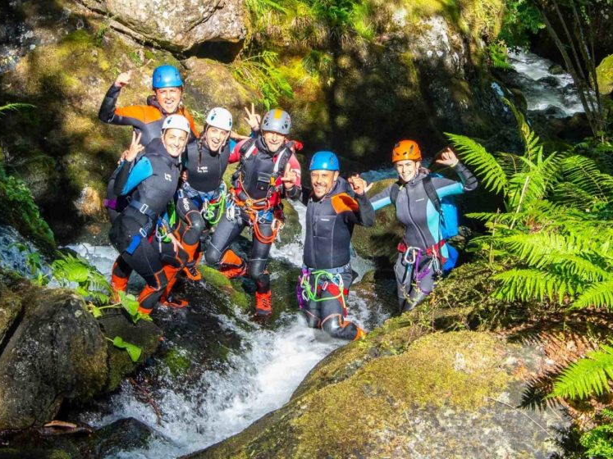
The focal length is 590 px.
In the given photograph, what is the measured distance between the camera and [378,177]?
13096mm

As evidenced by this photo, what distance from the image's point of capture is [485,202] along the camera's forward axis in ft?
30.2

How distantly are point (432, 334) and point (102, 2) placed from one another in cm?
983

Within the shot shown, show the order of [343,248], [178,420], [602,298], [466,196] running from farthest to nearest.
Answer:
[466,196] → [343,248] → [178,420] → [602,298]

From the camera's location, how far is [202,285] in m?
8.01

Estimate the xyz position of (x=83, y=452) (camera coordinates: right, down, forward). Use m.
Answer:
(-1.75, 1.76, 4.65)

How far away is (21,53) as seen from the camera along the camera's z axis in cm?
1027

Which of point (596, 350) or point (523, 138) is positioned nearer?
point (596, 350)

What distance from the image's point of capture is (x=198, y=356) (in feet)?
21.3

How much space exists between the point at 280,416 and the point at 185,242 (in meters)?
4.47

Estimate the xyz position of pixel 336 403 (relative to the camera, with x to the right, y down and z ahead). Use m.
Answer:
(0.18, 1.01, 3.45)

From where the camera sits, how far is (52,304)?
464cm

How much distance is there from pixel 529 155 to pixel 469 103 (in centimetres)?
1009

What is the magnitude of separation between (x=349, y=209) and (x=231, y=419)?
2.83 m

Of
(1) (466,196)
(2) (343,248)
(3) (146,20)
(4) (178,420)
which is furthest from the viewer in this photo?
(3) (146,20)

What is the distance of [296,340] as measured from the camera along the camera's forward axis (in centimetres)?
766

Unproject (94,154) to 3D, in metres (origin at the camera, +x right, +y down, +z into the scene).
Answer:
(-3.53, -1.25, 9.87)

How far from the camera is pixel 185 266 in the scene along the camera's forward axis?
7.60m

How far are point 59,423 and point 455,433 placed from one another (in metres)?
3.17

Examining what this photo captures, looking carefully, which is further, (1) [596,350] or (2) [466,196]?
(2) [466,196]

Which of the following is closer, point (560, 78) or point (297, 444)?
point (297, 444)

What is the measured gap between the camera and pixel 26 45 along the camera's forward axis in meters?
10.3

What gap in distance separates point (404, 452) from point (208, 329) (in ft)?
14.1
